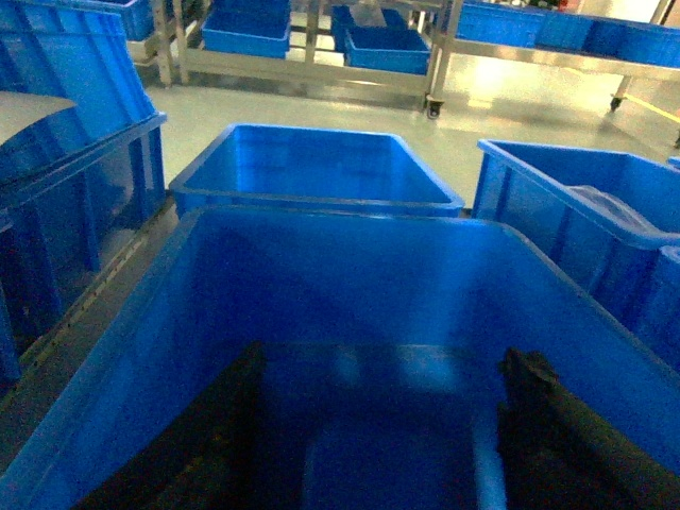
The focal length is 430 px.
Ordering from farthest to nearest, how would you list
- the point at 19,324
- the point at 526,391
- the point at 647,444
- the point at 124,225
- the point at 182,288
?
the point at 124,225, the point at 19,324, the point at 182,288, the point at 647,444, the point at 526,391

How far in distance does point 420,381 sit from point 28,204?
419 mm

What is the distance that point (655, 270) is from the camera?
433 mm

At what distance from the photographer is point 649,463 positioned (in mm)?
68

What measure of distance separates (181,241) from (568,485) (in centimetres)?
32.2

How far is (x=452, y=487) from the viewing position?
350 mm

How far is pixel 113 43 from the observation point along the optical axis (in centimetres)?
65.3

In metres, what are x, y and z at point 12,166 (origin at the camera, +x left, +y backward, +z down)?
(0.320, -0.405, -0.095)

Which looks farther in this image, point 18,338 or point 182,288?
point 18,338

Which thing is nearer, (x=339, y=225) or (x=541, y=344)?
(x=541, y=344)

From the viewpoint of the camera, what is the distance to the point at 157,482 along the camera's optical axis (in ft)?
0.198

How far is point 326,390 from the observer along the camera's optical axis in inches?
16.79

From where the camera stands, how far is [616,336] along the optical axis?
28.5 cm

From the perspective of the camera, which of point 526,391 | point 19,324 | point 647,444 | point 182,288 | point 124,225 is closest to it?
point 526,391

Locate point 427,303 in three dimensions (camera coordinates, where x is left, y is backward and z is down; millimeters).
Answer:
(-84, -467, 41)

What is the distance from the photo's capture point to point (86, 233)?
0.529 m

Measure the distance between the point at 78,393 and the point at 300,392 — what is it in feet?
0.819

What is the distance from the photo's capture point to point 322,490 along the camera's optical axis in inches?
13.16

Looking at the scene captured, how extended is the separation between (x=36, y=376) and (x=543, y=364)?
45.9 cm

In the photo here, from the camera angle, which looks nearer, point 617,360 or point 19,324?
point 617,360

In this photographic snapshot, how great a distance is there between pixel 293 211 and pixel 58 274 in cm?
28.0

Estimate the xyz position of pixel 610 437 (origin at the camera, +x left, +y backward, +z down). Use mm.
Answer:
(-43, -71, 28)

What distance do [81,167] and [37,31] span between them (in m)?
0.154
